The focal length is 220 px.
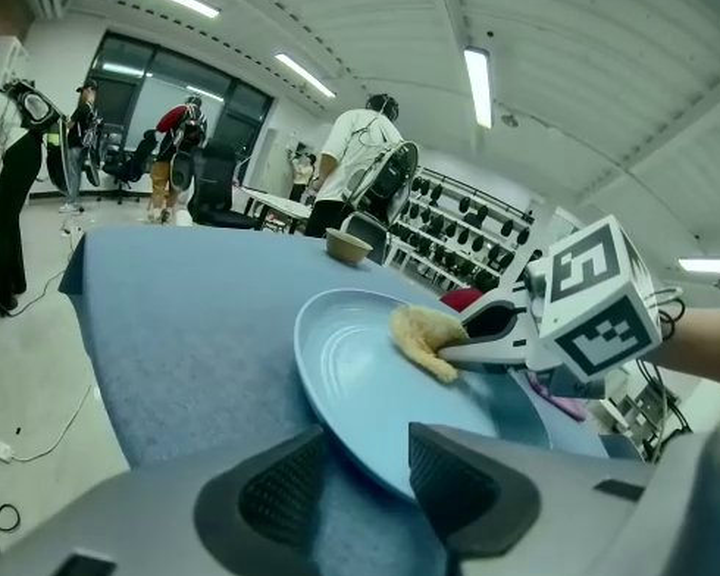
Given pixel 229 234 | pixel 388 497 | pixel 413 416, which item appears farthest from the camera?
pixel 229 234

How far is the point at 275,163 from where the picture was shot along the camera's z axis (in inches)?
166.34

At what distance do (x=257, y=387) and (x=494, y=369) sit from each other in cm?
19.7

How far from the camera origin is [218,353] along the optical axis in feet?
0.45

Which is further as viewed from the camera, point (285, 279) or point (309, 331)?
point (285, 279)

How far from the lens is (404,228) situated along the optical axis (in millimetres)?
3538

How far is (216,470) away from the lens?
0.179 feet

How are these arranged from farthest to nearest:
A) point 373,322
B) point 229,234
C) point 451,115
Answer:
1. point 451,115
2. point 229,234
3. point 373,322

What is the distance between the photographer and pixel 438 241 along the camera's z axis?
3.28 m

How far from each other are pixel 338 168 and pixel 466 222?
2612 millimetres

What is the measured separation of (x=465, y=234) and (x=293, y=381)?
135.95 inches

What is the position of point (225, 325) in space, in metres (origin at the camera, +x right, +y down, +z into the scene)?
(-0.111, 0.029, 0.165)

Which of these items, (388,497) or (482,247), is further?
(482,247)

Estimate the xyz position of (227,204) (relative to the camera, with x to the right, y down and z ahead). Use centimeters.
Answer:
(-134.3, -87.0, 203.7)

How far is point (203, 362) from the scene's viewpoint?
0.12 meters

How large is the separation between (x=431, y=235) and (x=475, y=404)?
3442 millimetres

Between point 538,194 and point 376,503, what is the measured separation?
450.2 centimetres

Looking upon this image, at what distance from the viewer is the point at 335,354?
0.585 ft

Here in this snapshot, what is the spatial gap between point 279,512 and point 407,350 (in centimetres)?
18.3

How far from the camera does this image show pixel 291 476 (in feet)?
0.23

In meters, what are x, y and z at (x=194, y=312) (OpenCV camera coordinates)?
(-0.138, 0.017, 0.161)

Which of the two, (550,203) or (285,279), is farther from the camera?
(550,203)

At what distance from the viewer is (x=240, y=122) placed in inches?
145.36
